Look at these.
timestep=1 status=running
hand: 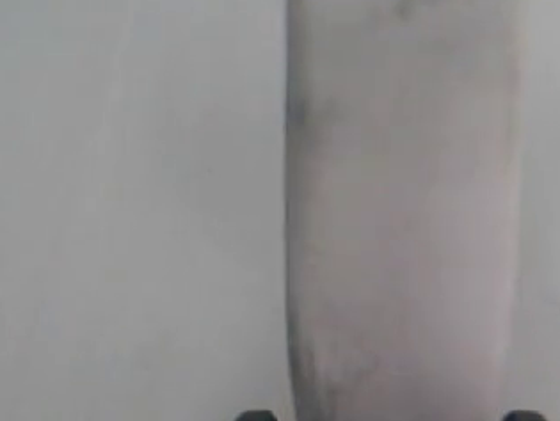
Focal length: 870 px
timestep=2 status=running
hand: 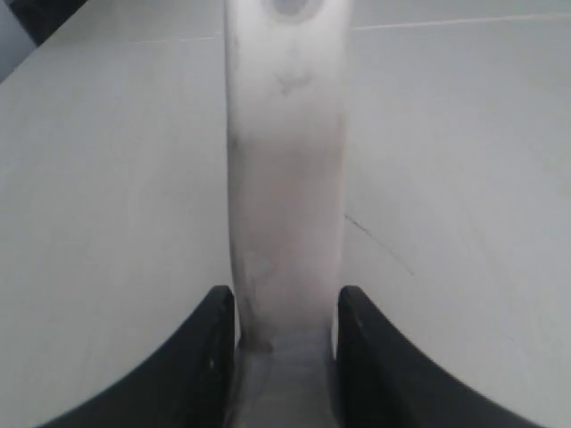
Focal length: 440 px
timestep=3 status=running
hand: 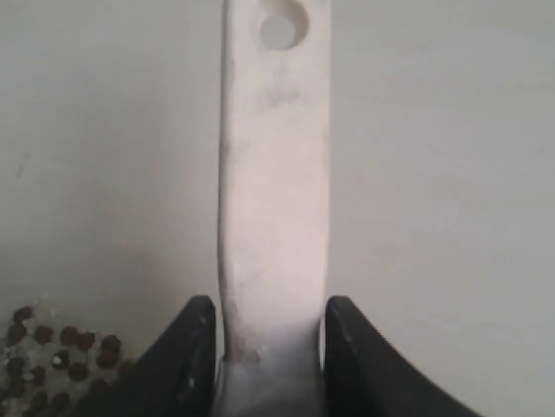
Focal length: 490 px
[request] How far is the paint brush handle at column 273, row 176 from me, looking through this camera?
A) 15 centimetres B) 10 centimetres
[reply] B)
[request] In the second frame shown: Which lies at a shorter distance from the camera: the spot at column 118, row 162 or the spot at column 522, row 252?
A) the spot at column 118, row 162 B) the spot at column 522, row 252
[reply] B)
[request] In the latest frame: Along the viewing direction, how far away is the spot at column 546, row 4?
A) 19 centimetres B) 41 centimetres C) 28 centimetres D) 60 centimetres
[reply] A)
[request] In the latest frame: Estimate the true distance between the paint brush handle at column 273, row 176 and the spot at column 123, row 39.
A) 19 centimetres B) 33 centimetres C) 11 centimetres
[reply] A)
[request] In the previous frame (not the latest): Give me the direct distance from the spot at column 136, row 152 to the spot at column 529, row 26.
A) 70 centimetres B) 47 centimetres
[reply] B)
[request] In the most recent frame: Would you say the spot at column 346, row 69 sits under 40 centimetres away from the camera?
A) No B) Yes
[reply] B)
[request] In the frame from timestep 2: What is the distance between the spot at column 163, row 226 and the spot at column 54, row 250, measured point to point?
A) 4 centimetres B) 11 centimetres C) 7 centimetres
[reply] C)
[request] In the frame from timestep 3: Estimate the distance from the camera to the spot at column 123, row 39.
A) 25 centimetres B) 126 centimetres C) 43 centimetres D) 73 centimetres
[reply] A)
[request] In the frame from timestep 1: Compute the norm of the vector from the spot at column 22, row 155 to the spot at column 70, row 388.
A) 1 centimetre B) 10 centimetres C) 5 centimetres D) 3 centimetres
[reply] B)
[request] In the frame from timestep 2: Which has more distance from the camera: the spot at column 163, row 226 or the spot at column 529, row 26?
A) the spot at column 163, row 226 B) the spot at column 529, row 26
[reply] B)
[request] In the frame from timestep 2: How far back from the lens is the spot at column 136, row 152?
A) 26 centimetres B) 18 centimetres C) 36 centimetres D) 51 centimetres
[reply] C)
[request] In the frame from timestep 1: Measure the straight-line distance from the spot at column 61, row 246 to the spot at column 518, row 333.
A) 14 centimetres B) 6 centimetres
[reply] A)
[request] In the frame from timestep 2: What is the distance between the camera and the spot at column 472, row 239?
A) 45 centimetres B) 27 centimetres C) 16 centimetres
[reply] B)
